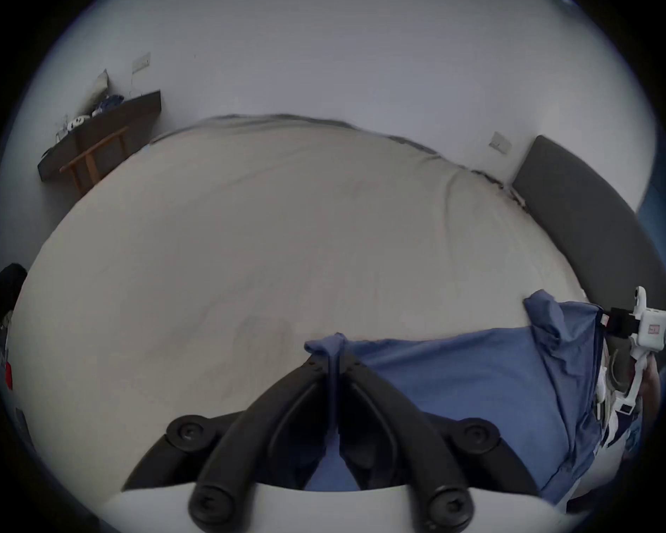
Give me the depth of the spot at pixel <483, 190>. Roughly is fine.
The z-distance from the camera to the spot at pixel <483, 190> is 0.70 m.
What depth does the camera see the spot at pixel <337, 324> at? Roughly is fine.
Measured from the camera, the spot at pixel <337, 324> is 0.20 m away.
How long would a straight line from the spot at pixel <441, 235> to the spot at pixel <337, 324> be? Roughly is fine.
A string stretched from the spot at pixel <441, 235> to the spot at pixel <337, 324> would measure 0.27 m.
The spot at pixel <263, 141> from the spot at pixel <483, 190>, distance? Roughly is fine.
As the crow flies, the spot at pixel <263, 141> to the spot at pixel <483, 190> is 0.92 m.
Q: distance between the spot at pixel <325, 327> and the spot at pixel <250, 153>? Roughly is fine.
The vector from the spot at pixel <325, 327> to the spot at pixel <250, 153> has a length of 0.48 m.
